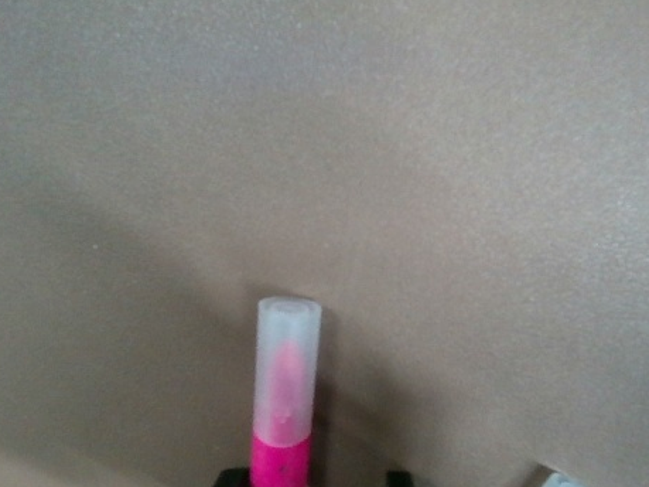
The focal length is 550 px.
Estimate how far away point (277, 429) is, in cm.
14.0
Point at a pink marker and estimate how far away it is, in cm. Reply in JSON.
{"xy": [289, 319], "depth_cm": 13.2}
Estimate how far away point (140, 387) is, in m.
0.150
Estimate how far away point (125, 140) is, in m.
0.130
